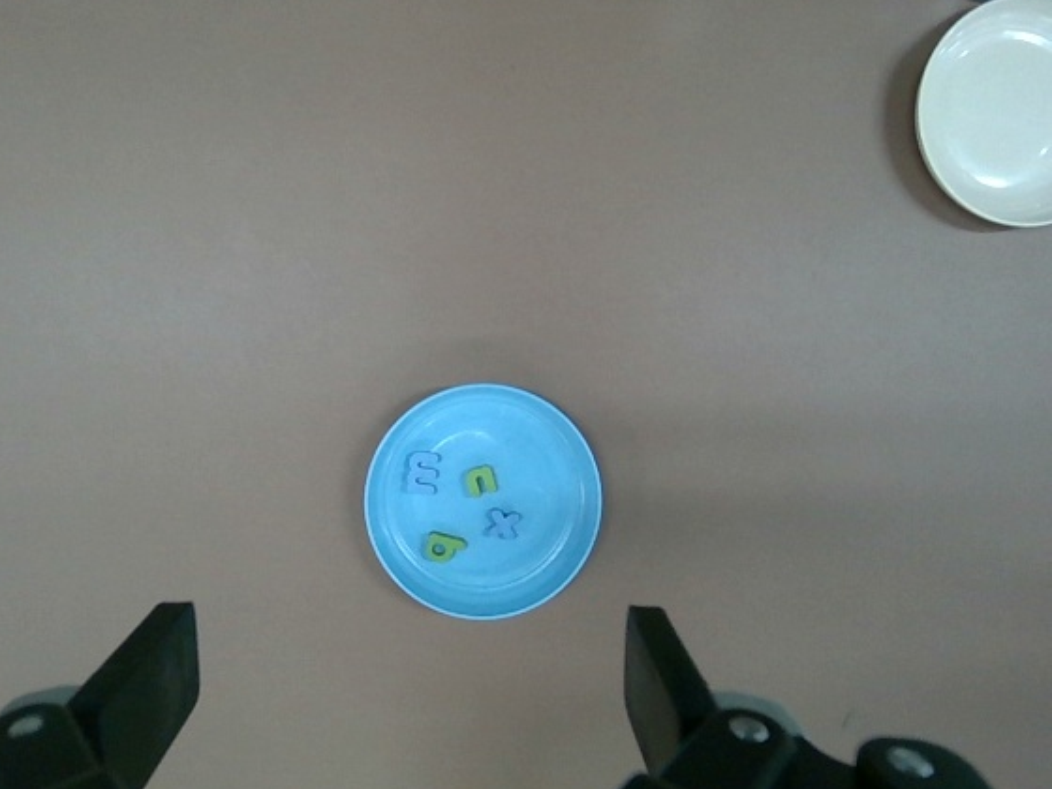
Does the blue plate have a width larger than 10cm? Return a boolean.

True

